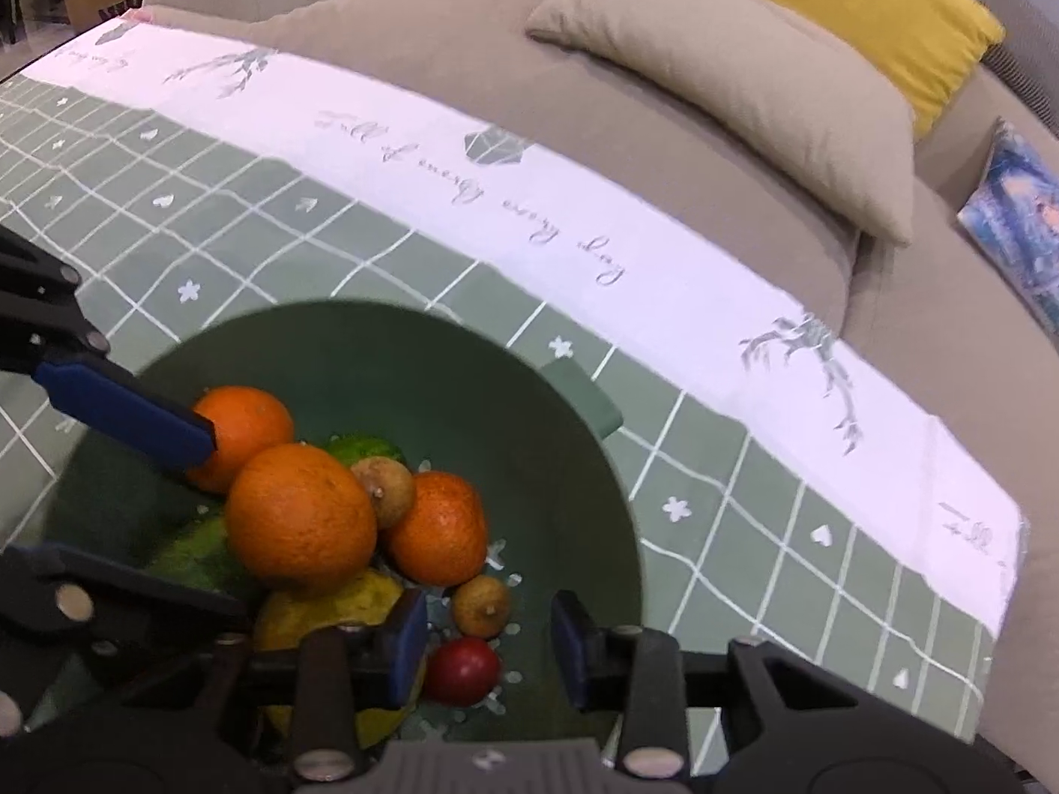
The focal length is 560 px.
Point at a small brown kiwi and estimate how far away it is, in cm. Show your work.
Pixel: (384, 477)
Endpoints: (373, 457), (402, 517)
Span in pixels = sqrt((402 - 373)**2 + (517 - 457)**2) = 67 px
Real span ~ 2.2 cm
Distance from the camera = focal length * real span / span in pixels = 560 * 2.2 / 67 = 18.4 cm
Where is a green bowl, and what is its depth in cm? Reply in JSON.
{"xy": [459, 402], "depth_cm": 20.8}
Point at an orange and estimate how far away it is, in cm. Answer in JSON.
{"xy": [438, 545], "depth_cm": 19.1}
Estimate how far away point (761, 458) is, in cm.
29.4
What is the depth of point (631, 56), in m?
0.425
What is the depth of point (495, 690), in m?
0.212
